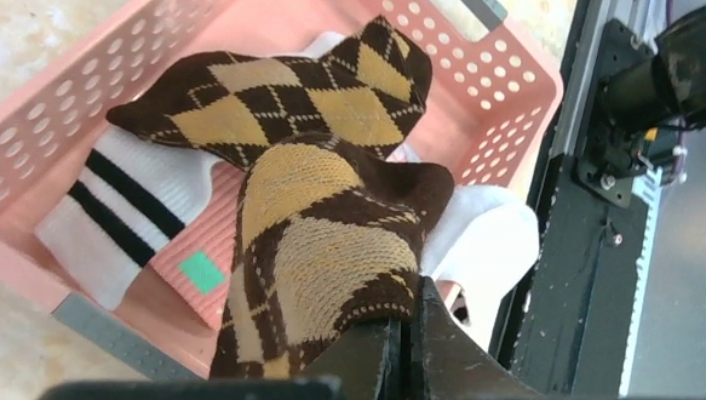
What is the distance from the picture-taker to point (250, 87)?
271 mm

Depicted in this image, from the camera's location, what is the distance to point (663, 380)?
44.0 centimetres

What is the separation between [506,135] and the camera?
36.5cm

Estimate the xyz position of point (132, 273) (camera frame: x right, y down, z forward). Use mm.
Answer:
(-97, 33, 241)

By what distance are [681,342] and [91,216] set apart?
1.627 feet

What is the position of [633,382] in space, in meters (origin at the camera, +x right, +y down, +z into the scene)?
(0.244, 0.158, 0.424)

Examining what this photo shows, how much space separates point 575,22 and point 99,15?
1.364 feet

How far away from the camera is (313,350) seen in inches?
4.32

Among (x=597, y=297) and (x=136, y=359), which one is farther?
(x=597, y=297)

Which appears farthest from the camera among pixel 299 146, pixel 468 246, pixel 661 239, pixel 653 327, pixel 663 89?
pixel 661 239

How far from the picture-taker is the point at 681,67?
386 mm

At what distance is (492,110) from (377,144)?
15.6cm

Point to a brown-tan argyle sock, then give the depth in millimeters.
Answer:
[309, 234], 130 millimeters

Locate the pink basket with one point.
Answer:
(19, 140)

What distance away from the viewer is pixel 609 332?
1.385ft

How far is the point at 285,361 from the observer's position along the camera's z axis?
0.119 meters

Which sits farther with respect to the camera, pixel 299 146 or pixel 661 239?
pixel 661 239

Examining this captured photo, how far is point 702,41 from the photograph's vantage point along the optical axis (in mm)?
369

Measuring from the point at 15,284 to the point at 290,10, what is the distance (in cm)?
24.5
